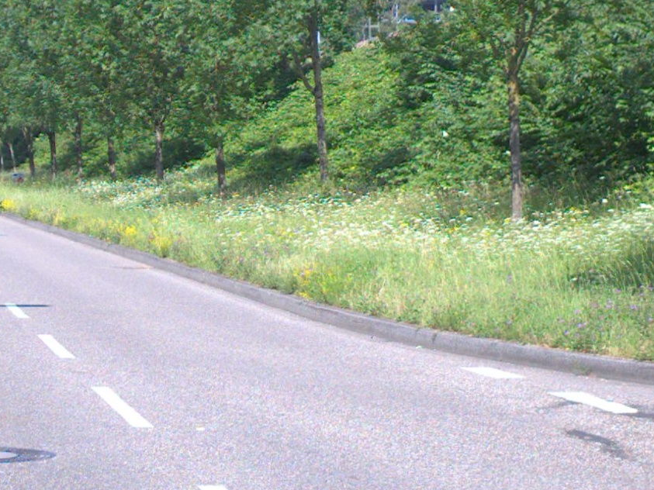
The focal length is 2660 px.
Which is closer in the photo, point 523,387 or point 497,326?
point 523,387

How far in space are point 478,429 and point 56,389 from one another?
347cm

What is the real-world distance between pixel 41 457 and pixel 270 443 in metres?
1.48

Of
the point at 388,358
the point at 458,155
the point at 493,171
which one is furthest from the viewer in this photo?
the point at 458,155

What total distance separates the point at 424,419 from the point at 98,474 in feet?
12.1

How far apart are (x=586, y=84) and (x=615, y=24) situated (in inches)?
45.1

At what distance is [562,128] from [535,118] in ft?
3.51

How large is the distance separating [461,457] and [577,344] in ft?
24.0

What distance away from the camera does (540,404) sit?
1722 centimetres

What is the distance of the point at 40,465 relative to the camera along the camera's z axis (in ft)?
42.9

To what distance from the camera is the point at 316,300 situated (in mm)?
28944

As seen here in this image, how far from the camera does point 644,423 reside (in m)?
15.8

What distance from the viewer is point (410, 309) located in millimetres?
25151

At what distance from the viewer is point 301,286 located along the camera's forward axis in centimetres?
3029

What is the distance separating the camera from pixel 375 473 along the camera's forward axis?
42.7 ft

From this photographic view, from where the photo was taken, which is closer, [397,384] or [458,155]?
[397,384]

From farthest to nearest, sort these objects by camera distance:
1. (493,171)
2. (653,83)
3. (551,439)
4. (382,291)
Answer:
(493,171) > (653,83) > (382,291) > (551,439)

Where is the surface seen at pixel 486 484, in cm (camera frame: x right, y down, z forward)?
(75, 112, 1259)

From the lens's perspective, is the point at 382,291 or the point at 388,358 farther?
the point at 382,291

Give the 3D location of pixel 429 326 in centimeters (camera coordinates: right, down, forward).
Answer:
(92, 72, 2398)

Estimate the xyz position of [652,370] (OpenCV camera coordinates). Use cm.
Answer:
(240, 92, 1979)

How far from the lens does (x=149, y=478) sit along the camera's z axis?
501 inches

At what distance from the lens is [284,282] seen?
31.4 metres
